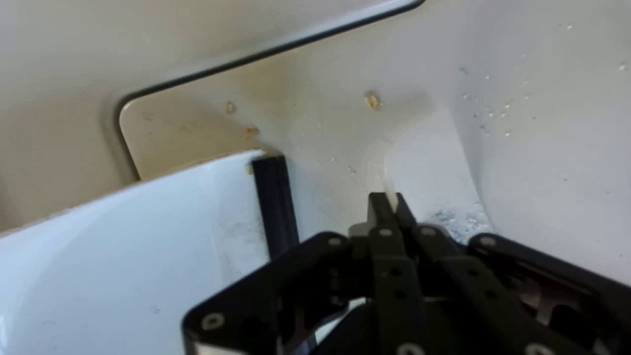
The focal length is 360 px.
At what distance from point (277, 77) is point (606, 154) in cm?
18.4

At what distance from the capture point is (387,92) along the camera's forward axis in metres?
0.192

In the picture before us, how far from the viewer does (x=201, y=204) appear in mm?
196

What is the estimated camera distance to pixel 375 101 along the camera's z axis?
19.3 centimetres

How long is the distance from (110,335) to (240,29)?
19.1 cm

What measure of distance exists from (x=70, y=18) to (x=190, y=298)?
0.531 feet

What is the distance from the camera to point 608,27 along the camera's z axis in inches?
7.42

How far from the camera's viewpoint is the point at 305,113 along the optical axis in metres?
0.194

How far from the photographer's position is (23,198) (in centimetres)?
20.4

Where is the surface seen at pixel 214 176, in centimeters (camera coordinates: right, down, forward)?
(-5.5, -0.2, 19.1)

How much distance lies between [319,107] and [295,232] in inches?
2.77

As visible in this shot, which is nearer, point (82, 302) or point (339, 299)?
point (339, 299)

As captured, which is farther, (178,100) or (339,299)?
(178,100)

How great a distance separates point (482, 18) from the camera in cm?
18.7

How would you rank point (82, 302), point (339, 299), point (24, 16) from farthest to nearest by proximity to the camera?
point (82, 302), point (24, 16), point (339, 299)

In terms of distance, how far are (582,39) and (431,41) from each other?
0.261 feet

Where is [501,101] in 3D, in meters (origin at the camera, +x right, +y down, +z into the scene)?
(0.098, -0.041, 0.194)

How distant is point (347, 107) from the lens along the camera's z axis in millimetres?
193

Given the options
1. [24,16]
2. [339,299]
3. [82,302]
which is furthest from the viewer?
[82,302]

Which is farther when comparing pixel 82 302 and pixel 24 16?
pixel 82 302

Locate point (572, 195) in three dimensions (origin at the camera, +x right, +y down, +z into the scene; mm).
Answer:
(142, 9, 202)

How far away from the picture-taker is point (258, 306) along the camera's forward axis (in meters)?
0.091

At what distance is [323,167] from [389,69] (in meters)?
0.062
